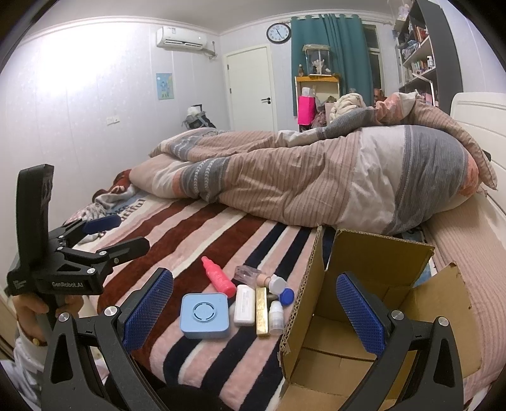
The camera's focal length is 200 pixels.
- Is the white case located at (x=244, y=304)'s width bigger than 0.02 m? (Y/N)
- Y
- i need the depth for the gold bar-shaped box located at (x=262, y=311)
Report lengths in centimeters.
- approx. 29.1 cm
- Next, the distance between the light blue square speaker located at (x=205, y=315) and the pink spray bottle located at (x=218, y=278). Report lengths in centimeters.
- approx. 8.5 cm
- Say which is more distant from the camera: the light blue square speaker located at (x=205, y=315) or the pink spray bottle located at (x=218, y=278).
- the pink spray bottle
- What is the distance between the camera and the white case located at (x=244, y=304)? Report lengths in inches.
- approx. 12.3 in
